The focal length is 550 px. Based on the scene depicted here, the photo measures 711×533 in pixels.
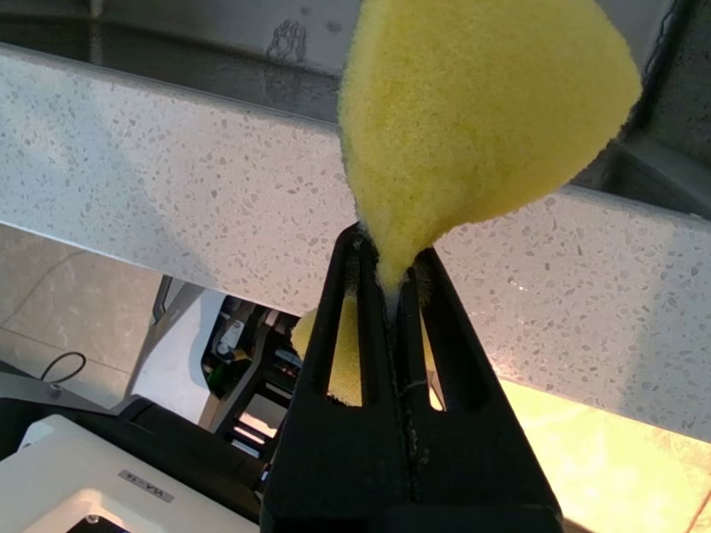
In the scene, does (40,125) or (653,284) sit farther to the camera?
(40,125)

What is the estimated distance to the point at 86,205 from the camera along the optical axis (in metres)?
0.312

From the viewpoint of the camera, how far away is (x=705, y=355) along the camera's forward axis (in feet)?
0.878

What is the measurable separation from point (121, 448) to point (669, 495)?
1246 millimetres

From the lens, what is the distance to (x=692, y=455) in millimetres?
1203

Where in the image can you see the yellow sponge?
[482, 84]

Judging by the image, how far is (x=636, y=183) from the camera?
11.82 inches

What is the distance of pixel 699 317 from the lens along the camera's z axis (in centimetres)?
26.3

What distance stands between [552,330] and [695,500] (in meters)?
1.239

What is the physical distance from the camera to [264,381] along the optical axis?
1.014 meters

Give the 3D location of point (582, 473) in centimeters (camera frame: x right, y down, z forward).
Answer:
(50.5, 46.4, 125.3)

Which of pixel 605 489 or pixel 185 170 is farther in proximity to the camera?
pixel 605 489

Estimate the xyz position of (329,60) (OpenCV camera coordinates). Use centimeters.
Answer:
(-2.4, -17.8, 47.0)

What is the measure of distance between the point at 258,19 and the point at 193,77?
185 mm

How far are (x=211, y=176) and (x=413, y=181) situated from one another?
7.96 inches

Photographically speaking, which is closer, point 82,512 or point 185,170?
point 185,170

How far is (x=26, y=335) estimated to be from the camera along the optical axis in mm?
1429

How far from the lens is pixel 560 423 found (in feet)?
4.051
